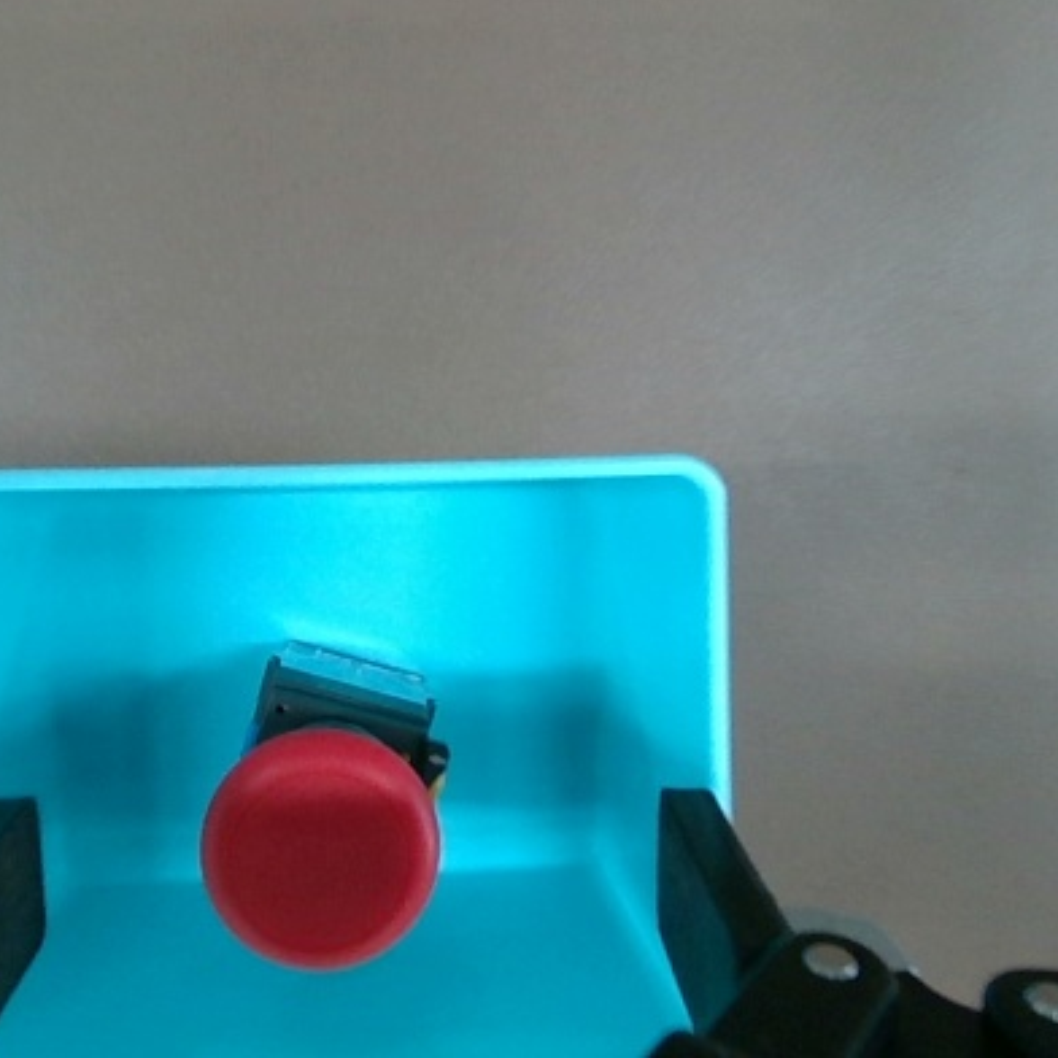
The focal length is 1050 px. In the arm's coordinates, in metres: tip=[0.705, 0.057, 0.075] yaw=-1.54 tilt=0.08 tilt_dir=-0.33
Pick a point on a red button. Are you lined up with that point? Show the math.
Red button: pixel (319, 829)
Spot straight below the gripper: (355, 817)
Error right in the image ~ -0.006 m
Error up in the image ~ -0.001 m
Image right, in the arm's axes = (cos(yaw), sin(yaw)) = (cos(-1.54), sin(-1.54)) = (0.031, -1.000)
Image up, in the arm's axes = (-sin(yaw), cos(yaw)) = (1.000, 0.031)
Move = error right * image right + error up * image up = -0.006 * (0.031, -1.000) + (-0.001) * (1.000, 0.031) = (-0.001, 0.006) m
Target = tip + move = (0.705, 0.057) + (-0.001, 0.006) = (0.704, 0.063) m
Distance to move = sqrt((-0.001)**2 + 0.006**2) = 0.006 m
Lined up (within 0.02 m)? 0.006 < 0.02, so yes
